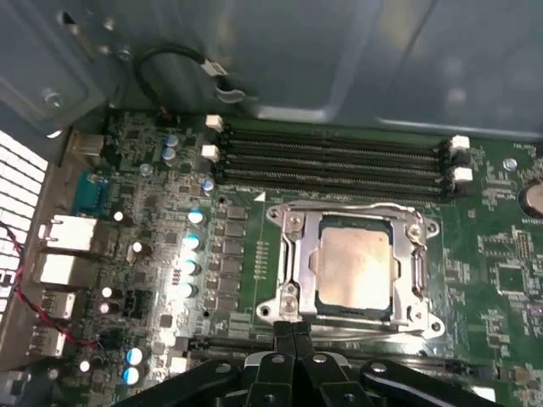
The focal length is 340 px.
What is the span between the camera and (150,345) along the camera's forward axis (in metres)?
0.179

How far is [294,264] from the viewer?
18.7 cm

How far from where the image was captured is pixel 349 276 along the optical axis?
183mm

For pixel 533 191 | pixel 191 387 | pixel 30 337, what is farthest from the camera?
pixel 533 191

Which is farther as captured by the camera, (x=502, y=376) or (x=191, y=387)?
(x=502, y=376)

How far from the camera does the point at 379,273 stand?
7.22 inches

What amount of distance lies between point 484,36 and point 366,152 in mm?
85

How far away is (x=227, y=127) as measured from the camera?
0.203 m

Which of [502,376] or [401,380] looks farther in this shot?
[502,376]

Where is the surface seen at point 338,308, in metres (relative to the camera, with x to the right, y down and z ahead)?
(0.038, 0.055, 0.182)

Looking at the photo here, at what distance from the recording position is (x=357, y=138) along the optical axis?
213 millimetres

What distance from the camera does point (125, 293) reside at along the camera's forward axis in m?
0.185

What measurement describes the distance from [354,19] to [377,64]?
30 mm

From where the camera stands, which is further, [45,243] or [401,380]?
[45,243]

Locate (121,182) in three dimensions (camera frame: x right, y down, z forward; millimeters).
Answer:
(-91, -15, 206)

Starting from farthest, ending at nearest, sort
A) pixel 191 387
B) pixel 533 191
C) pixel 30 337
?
pixel 533 191 > pixel 30 337 > pixel 191 387

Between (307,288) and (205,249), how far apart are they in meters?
0.062

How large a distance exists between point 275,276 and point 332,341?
1.79 inches

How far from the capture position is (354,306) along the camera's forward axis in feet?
0.586

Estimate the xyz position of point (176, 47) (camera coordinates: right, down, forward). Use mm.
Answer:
(-46, -79, 166)

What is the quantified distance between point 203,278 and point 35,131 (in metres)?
0.110

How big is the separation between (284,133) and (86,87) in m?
0.110

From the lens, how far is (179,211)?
20.1cm
